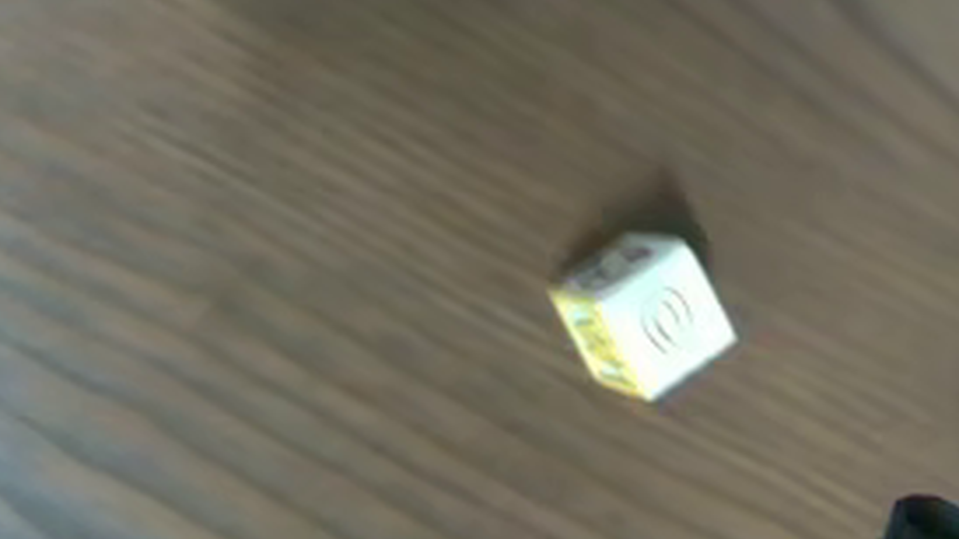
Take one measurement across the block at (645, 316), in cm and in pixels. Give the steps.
Actual size ≈ 3.9 cm
Opposite edges: (603, 253), (685, 375)
Size in the image = √((685 - 603)² + (375 - 253)²) = 147 px
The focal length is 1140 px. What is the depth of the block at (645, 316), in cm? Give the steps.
Depth = focal length · actual size / size in the image = 1140 · 3.9 / 147 = 30.2 cm
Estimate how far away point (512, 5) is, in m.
0.32
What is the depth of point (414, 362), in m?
0.31
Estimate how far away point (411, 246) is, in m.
0.31
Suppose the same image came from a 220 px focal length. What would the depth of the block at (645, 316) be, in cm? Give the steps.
Depth = focal length · actual size / size in the image = 220 · 3.9 / 147 = 5.8 cm
